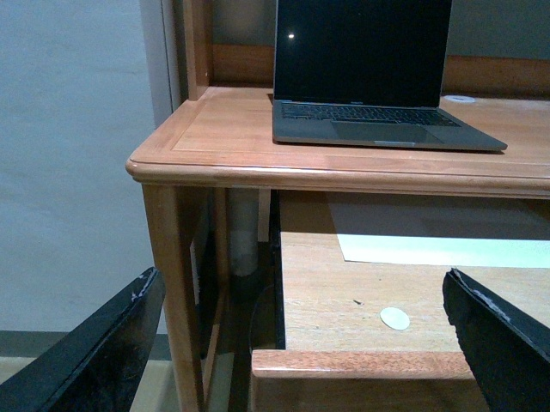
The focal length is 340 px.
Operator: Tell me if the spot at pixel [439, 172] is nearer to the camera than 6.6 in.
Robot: No.
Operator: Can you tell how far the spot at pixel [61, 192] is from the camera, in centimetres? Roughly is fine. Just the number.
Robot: 67
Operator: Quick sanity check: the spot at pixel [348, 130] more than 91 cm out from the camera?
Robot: No.
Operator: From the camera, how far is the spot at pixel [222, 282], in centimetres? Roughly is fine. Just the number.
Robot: 110
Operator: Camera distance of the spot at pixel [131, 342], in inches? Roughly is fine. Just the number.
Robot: 3
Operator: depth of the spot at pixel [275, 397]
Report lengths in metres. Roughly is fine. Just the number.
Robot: 0.22
